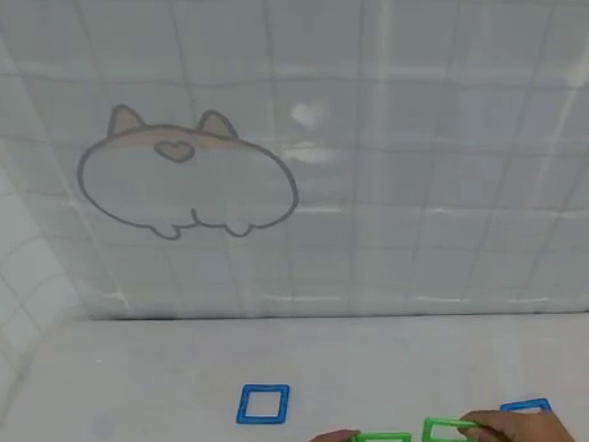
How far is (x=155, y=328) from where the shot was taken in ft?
2.584

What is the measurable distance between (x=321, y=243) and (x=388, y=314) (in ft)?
0.520

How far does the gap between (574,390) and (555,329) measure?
0.102 metres

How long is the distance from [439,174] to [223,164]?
0.661 ft

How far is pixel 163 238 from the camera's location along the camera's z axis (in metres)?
0.661

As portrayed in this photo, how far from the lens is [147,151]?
1.884ft

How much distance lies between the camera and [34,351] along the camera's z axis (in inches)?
30.31

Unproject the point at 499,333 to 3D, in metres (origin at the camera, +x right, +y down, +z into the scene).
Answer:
(0.251, 0.150, 0.697)

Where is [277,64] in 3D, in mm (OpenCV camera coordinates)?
(-11, -132, 499)

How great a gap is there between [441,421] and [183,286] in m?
0.350

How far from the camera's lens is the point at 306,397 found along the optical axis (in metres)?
0.659

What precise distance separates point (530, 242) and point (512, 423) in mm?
221

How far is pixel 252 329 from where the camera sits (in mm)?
757

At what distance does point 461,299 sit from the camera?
0.707 meters

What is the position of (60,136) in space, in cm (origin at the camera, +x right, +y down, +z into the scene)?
(-20.7, -8.0, 58.1)

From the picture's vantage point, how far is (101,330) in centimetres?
79.1

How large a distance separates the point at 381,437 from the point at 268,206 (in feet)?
0.926

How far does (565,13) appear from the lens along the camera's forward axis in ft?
1.467
